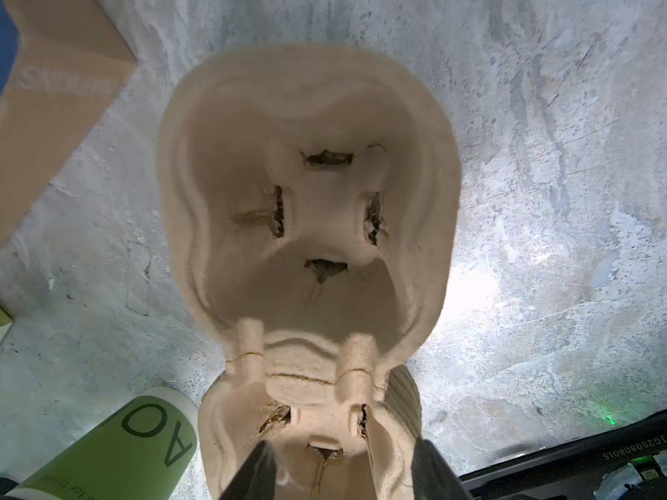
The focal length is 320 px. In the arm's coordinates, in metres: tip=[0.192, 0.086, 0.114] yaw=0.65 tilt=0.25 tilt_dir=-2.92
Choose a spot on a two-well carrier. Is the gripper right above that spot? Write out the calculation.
Two-well carrier: pixel (434, 204)
Where the gripper would land: (355, 392)
Offset right in the picture ≈ 0.023 m
Offset up in the picture ≈ 0.065 m
Picture right, in the arm's axes = (cos(yaw), sin(yaw)) = (cos(0.65), sin(0.65)) = (0.796, 0.605)
Picture up, in the arm's axes = (-sin(yaw), cos(yaw)) = (-0.605, 0.796)
Move = offset right × picture right + offset up × picture up = 0.023 × (0.796, 0.605) + 0.065 × (-0.605, 0.796) = (-0.021, 0.066) m
New position = tip + move = (0.192, 0.086) + (-0.021, 0.066) = (0.171, 0.152) m
Length of the move = √((-0.021)² + 0.066²) = 0.069 m
Lined up (within 0.02 m)? 0.069 ≥ 0.02, so no
